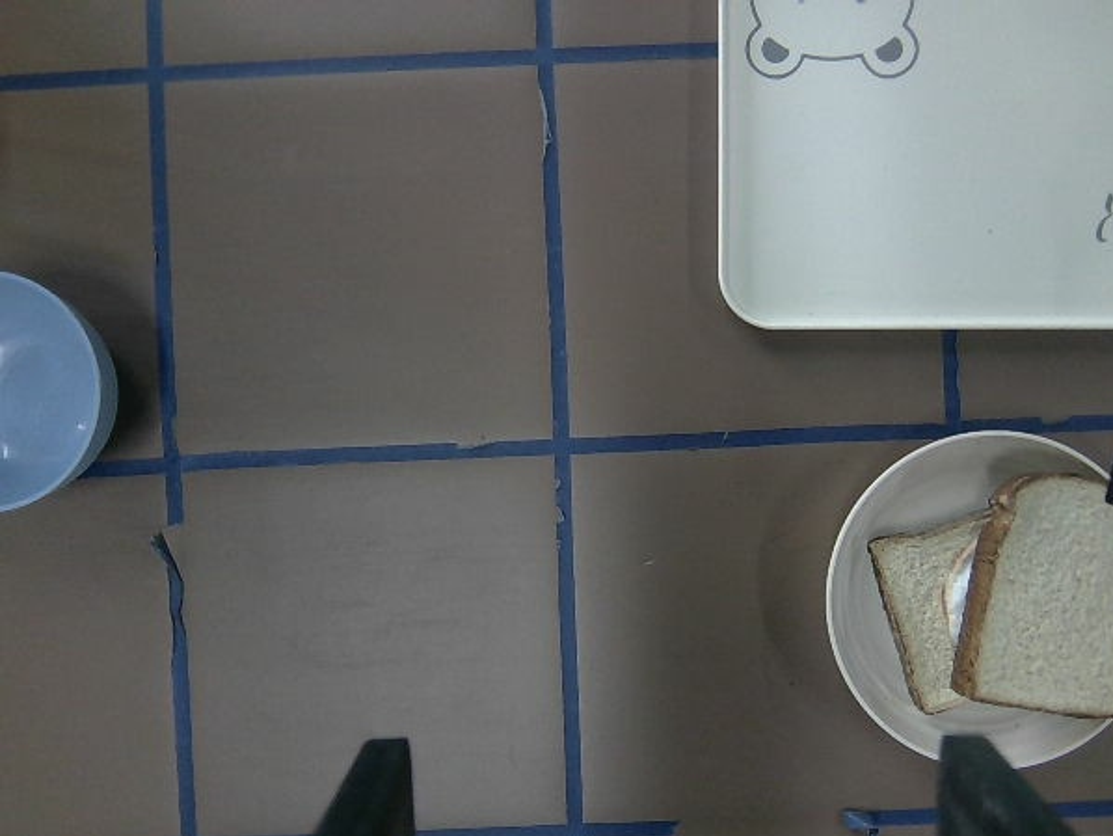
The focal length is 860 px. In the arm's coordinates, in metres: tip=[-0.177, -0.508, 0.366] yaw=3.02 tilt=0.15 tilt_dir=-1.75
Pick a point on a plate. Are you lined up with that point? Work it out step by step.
Plate: at (950, 475)
Spot straight below the gripper: (622, 564)
Error right in the image ≈ 0.198 m
Error up in the image ≈ 0.050 m
Image right, in the arm's axes = (cos(yaw), sin(yaw)) = (cos(3.02), sin(3.02)) = (-0.993, 0.121)
Image up, in the arm's axes = (-sin(yaw), cos(yaw)) = (-0.121, -0.993)
Move = error right × image right + error up × image up = 0.198 × (-0.993, 0.121) + 0.050 × (-0.121, -0.993) = (-0.203, -0.026) m
Goal = tip + move = (-0.177, -0.508) + (-0.203, -0.026) = (-0.380, -0.534) m
Length of the move = √((-0.203)² + (-0.026)²) = 0.205 m
Lined up (within 0.02 m)? 0.205 ≥ 0.02, so no
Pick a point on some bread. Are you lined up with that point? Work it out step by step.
Bread: at (1056, 566)
Spot straight below the gripper: (622, 564)
Error right in the image ≈ 0.241 m
Error up in the image ≈ -0.002 m
Image right, in the arm's axes = (cos(yaw), sin(yaw)) = (cos(3.02), sin(3.02)) = (-0.993, 0.121)
Image up, in the arm's axes = (-sin(yaw), cos(yaw)) = (-0.121, -0.993)
Move = error right × image right + error up × image up = 0.241 × (-0.993, 0.121) + (-0.002) × (-0.121, -0.993) = (-0.239, 0.031) m
Goal = tip + move = (-0.177, -0.508) + (-0.239, 0.031) = (-0.416, -0.477) m
Length of the move = √((-0.239)² + 0.031²) = 0.241 m
Lined up (within 0.02 m)? 0.241 ≥ 0.02, so no
